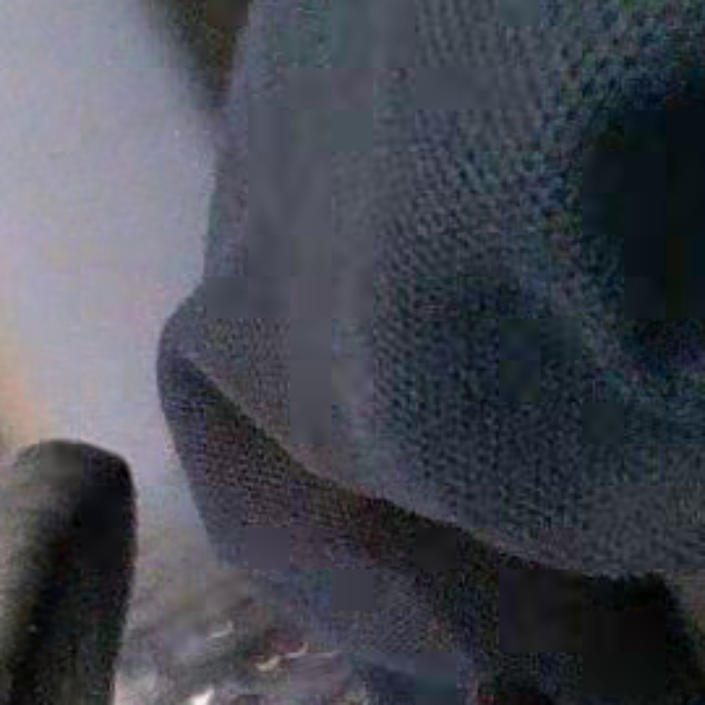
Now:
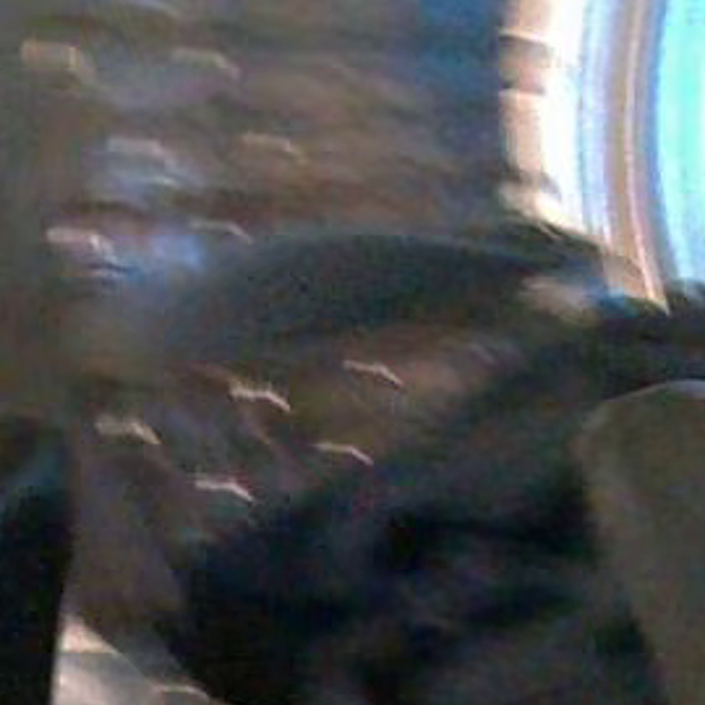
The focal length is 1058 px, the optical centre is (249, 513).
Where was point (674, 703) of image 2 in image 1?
on the gripper
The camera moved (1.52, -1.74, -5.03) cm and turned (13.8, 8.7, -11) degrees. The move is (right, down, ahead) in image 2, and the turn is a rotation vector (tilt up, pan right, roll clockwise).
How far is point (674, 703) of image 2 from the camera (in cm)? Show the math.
Match in image 1: it moves with the camera, so can't triangulate
Depth by eye: about 8.6 cm
